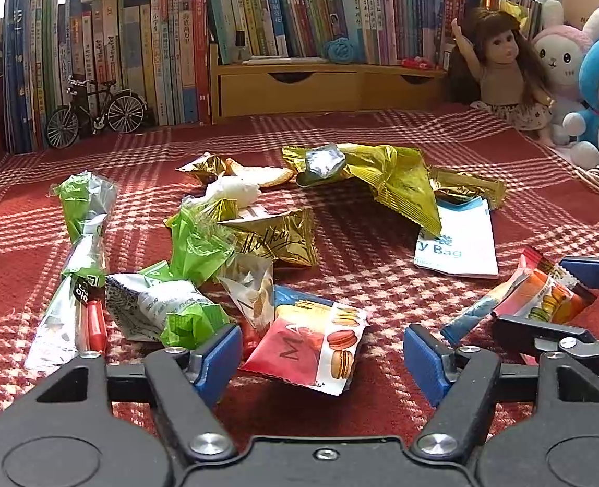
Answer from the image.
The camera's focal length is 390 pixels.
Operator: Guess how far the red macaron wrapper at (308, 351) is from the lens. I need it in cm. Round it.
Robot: In this image, the depth of the red macaron wrapper at (308, 351) is roughly 17 centimetres.
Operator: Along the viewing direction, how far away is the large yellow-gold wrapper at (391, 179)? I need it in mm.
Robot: Looking through the camera, the large yellow-gold wrapper at (391, 179) is about 291 millimetres away.
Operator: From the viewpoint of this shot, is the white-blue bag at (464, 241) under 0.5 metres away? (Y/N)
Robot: Y
